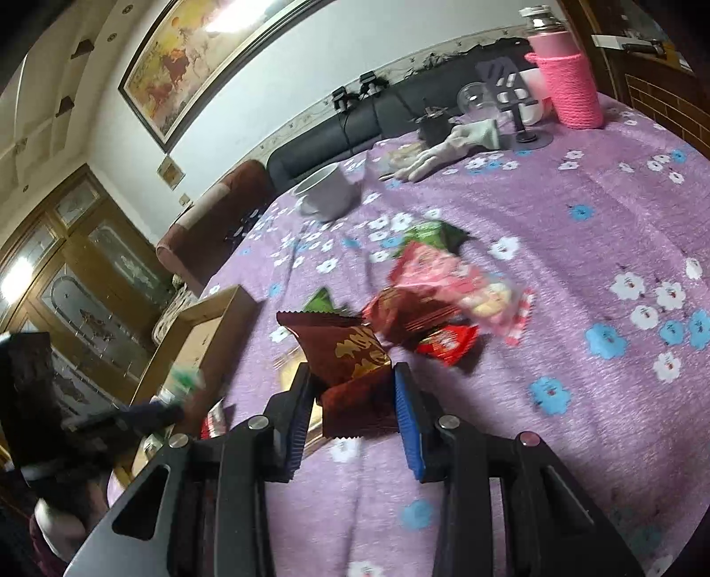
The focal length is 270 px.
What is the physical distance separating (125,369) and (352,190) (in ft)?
10.504

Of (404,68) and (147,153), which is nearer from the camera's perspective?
(404,68)

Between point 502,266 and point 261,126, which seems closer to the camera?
point 502,266

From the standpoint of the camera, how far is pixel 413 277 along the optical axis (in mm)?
176

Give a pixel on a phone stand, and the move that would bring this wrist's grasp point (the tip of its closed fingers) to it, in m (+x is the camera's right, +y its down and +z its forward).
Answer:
[517,106], offset (0.214, -0.289, 0.114)

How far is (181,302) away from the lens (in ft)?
7.142

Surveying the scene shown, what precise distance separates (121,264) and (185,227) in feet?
6.934

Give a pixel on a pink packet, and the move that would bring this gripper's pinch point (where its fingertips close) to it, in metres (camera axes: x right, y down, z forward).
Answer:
(448,275), offset (0.058, -0.050, 0.032)

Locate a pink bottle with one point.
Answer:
(569, 87)

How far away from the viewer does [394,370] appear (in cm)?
11.6

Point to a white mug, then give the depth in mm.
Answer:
[328, 190], 366 mm

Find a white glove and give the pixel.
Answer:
(448, 147)

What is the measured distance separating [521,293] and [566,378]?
66 mm

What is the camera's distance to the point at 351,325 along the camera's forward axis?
13.8 cm

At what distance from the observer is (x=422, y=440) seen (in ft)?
0.225

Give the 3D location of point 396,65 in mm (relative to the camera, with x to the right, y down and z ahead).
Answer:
(240, -1291, 1088)

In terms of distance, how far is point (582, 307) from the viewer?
0.119m

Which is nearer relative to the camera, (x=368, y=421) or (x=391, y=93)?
(x=368, y=421)

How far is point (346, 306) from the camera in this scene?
9.49 inches

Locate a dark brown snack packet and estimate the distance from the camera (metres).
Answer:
[346,350], 0.123 metres

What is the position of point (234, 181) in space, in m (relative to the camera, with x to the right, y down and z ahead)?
(-0.771, -0.761, 1.539)

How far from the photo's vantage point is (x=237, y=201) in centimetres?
153.4

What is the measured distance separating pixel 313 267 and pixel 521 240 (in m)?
0.227
